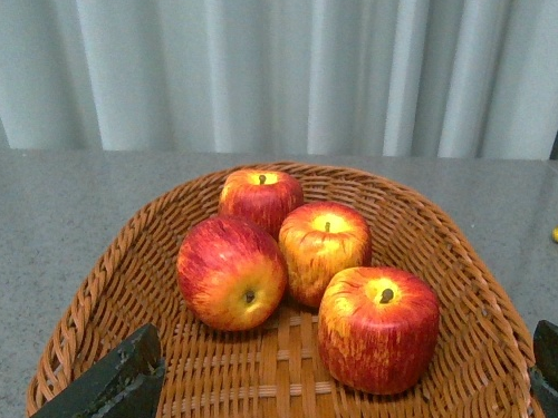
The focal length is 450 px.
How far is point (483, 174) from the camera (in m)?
0.591
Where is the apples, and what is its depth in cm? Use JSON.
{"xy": [377, 330], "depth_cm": 22.9}
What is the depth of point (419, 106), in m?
0.632
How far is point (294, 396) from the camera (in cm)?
26.0
